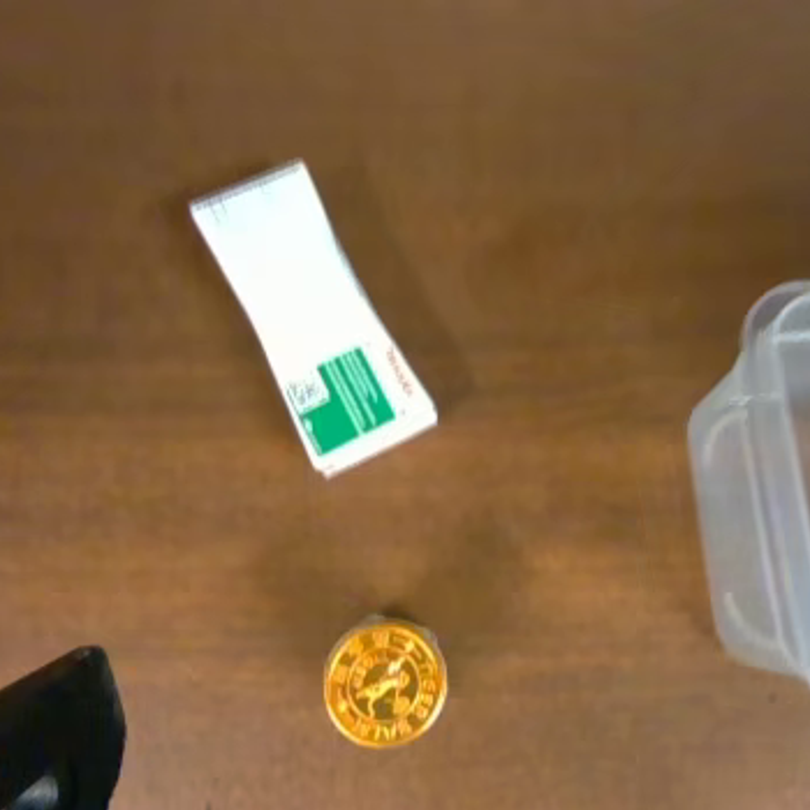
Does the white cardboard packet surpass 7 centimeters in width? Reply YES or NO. NO
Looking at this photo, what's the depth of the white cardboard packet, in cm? 28.9 centimeters
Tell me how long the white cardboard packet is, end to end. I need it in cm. 12.5 centimeters
